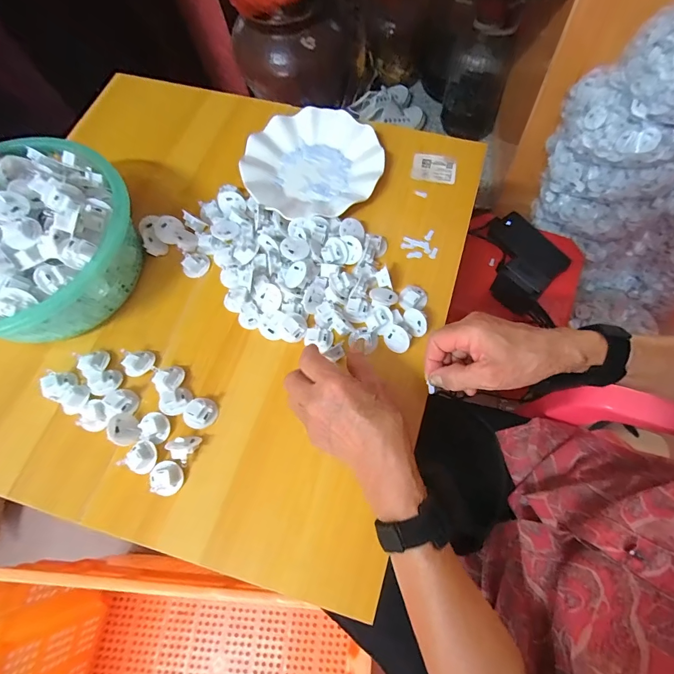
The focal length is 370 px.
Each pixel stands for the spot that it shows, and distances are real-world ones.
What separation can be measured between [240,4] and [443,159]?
0.787 m

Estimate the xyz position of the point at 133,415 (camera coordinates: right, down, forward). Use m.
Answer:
(-0.211, 0.086, 0.412)

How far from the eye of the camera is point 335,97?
115.6cm

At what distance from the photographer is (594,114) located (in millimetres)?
586

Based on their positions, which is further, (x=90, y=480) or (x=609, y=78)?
(x=609, y=78)

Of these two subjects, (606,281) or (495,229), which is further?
(606,281)

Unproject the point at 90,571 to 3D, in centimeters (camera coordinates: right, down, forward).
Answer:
(-38.5, 37.5, 60.9)

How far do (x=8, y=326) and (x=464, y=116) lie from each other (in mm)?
1182

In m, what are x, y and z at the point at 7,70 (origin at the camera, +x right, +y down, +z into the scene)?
(-0.516, -0.418, 0.680)

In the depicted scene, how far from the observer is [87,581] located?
53.8cm

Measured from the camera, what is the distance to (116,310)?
0.459 meters

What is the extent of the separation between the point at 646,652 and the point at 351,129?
611mm

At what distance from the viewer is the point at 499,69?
3.196 ft

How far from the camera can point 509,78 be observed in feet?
3.260

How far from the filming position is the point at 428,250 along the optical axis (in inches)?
18.24

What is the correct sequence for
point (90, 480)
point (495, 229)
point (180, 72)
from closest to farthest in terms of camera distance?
point (90, 480) → point (495, 229) → point (180, 72)

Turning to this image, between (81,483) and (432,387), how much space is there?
36.5 centimetres

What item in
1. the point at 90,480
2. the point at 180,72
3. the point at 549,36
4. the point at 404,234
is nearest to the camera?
the point at 90,480

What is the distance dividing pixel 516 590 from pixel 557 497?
10.3 centimetres

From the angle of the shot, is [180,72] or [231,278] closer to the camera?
[231,278]

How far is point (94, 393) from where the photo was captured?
419mm

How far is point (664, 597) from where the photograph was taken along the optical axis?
8.58 inches

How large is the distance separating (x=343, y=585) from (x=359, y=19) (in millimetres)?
1482
